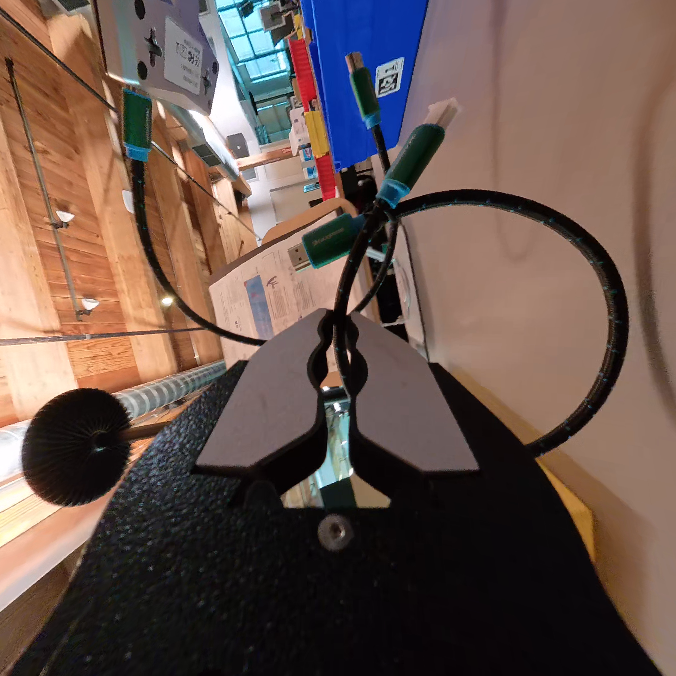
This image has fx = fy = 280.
the point at column 111, row 98 distance from viewpoint - 353.5cm
depth to the point at column 347, row 40 - 25.9cm
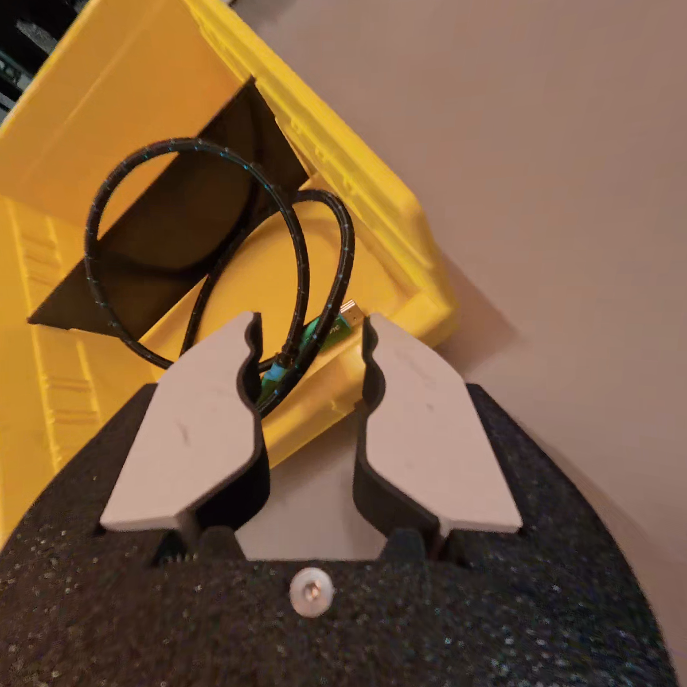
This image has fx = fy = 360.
the point at column 563, row 279 distance from viewpoint - 17.6cm
depth to the point at column 581, row 277 - 17.4cm
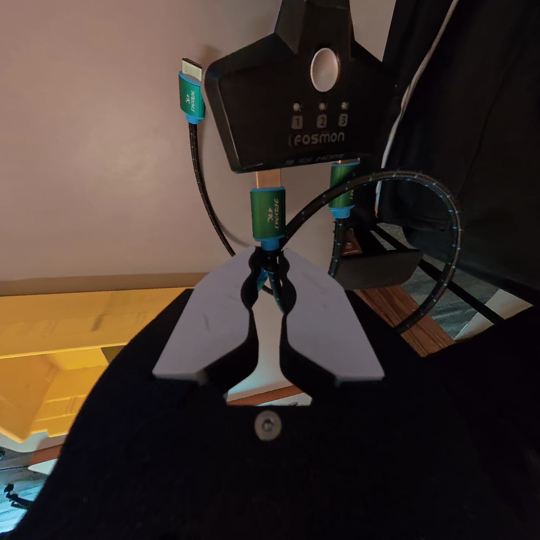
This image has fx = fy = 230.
the point at column 530, row 414 distance from viewpoint - 21.4cm
depth to the point at column 136, row 224 - 27.3cm
